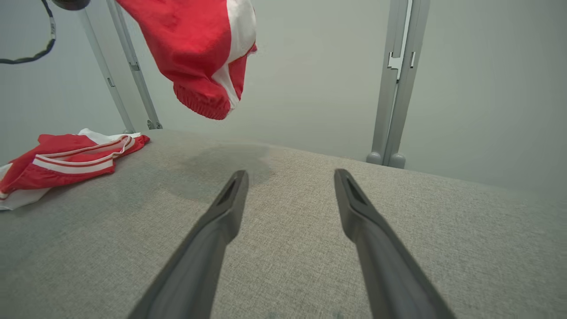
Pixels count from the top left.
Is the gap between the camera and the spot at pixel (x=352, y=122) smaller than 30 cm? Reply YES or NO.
NO
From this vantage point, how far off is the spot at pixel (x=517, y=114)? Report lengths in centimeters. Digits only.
39.1
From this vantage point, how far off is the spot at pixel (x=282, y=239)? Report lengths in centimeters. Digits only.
20.4
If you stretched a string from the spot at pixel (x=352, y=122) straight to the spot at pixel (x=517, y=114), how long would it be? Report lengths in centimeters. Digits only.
32.0
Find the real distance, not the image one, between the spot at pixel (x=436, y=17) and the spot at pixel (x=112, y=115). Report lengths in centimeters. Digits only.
102.8
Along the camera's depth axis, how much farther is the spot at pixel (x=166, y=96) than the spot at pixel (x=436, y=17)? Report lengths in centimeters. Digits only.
44.4
